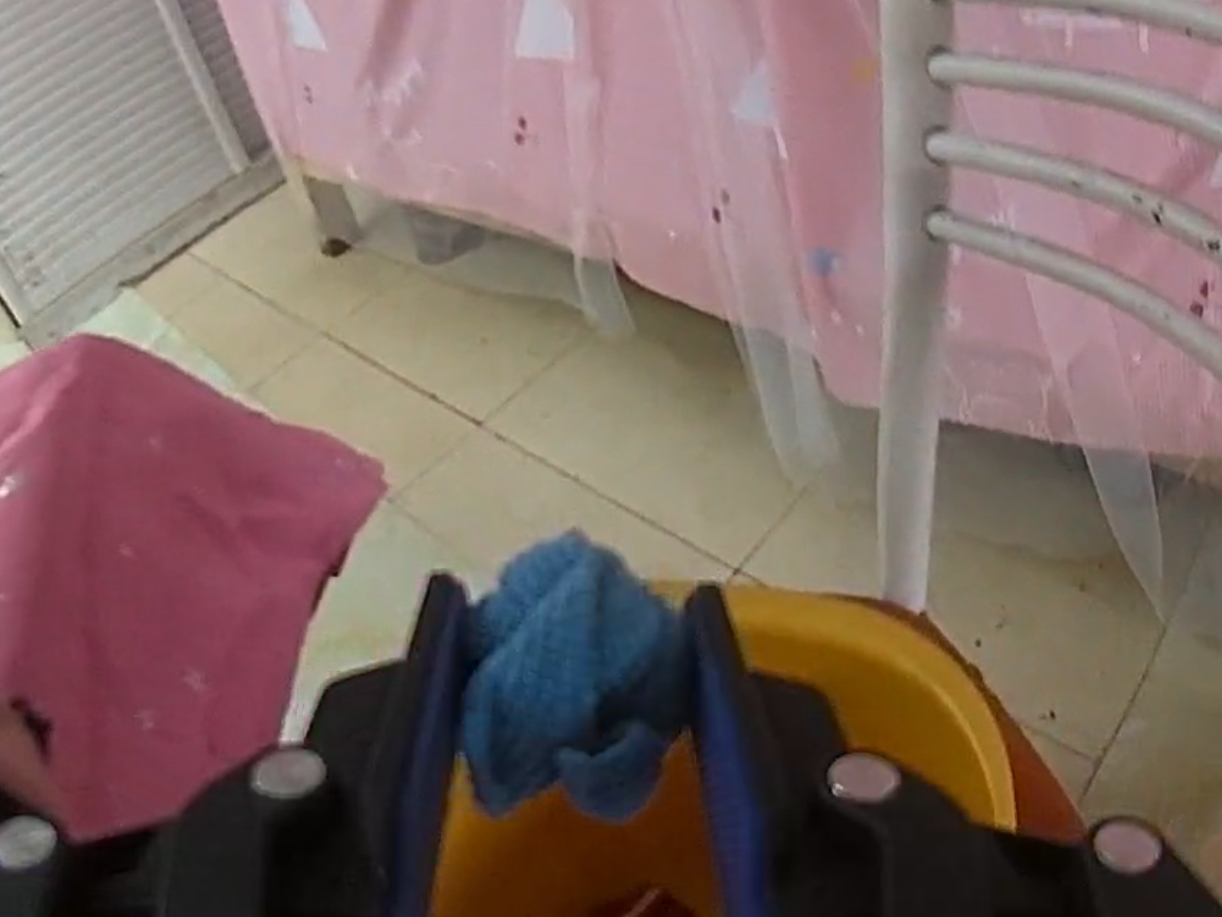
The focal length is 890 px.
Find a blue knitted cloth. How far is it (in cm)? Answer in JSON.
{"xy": [575, 692], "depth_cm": 9.5}
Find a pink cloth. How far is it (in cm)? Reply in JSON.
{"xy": [143, 542], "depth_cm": 26.6}
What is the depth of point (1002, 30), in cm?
71.2
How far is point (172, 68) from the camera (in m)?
2.017
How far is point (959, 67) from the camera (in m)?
0.313
